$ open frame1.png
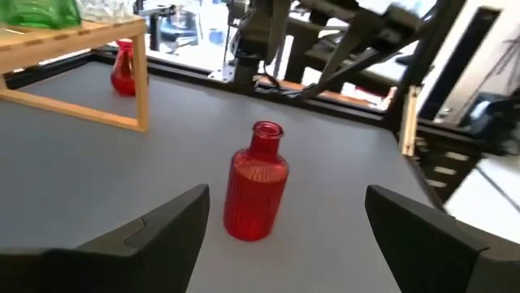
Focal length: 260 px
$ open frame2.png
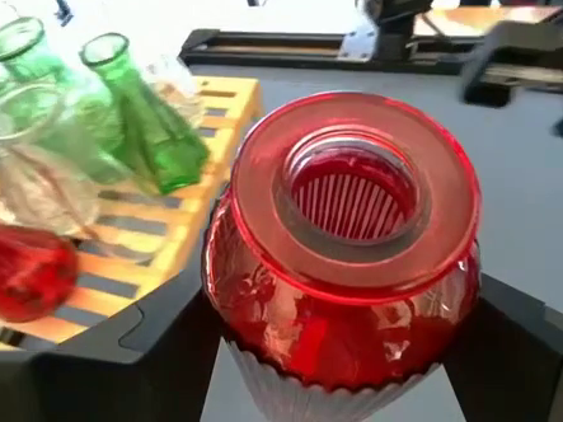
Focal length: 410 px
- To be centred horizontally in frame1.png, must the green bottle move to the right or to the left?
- Right
